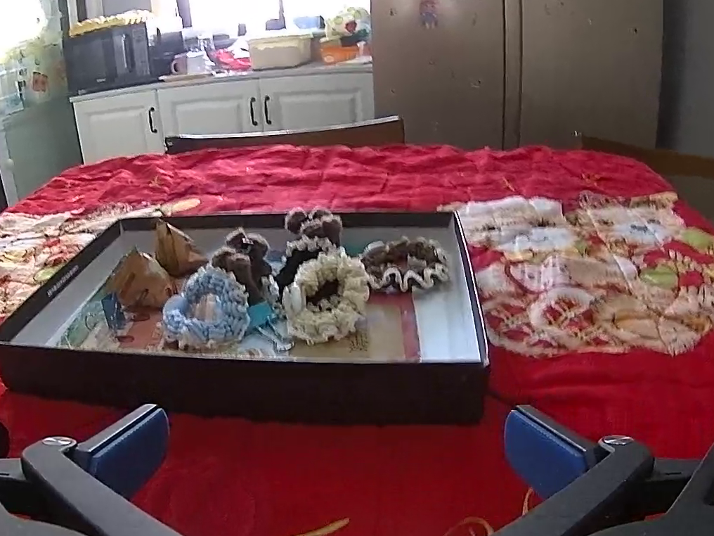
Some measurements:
- If the light blue crocheted scrunchie at pixel (184, 328) started tipping sideways toward the cream scrunchie at pixel (328, 318), which side of the light blue crocheted scrunchie at pixel (184, 328), right or left as the camera sees it, would need a brace?
= right
- A crop window starts centred on the image; to bring it closer to the light blue crocheted scrunchie at pixel (184, 328), should it slide right or left?
= left
